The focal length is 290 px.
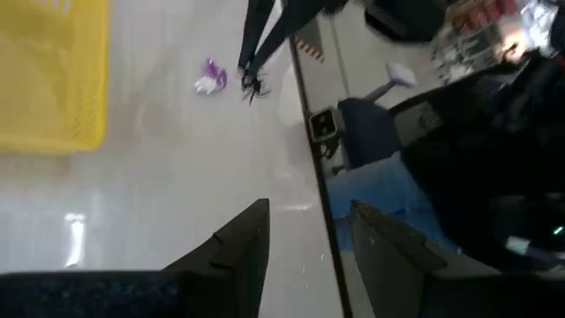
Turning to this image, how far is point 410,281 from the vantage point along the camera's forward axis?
0.064 m

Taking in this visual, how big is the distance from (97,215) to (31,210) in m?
0.039

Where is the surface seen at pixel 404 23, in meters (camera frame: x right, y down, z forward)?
(0.073, -0.084, 0.173)

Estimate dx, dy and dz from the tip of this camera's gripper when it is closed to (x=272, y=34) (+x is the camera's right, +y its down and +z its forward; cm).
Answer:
(-1.8, -10.3, 7.8)

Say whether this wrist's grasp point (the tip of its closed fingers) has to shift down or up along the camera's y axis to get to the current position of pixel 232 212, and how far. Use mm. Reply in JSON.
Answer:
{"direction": "down", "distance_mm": 35}

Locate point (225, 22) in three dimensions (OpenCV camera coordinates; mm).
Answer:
(-81, -190, 387)

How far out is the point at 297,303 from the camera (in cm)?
32.9

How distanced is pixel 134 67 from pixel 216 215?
0.165 metres

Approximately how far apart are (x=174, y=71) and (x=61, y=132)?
0.127m

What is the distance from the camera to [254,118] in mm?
372

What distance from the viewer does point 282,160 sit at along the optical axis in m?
0.386

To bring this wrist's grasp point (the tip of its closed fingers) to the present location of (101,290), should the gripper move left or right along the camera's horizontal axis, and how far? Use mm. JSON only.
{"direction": "left", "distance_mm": 33}

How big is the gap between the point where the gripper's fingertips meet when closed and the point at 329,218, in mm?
324

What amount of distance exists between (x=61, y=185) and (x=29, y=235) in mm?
38

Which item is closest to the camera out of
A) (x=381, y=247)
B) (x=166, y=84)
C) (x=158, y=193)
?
(x=381, y=247)

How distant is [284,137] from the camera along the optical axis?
1.324 ft

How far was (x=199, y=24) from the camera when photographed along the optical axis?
354mm

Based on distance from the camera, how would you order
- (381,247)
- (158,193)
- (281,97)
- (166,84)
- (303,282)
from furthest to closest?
(281,97) > (303,282) > (166,84) > (158,193) > (381,247)

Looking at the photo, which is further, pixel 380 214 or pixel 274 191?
pixel 274 191

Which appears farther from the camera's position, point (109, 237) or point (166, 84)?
point (166, 84)

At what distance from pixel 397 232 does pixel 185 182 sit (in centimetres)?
23.8

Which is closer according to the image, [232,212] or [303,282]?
[232,212]

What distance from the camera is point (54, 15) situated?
23.6 cm

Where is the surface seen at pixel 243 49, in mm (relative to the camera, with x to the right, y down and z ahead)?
(-29, -77, 195)

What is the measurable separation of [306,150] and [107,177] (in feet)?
0.885

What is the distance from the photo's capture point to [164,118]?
282 mm

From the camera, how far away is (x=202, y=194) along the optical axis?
0.287 metres
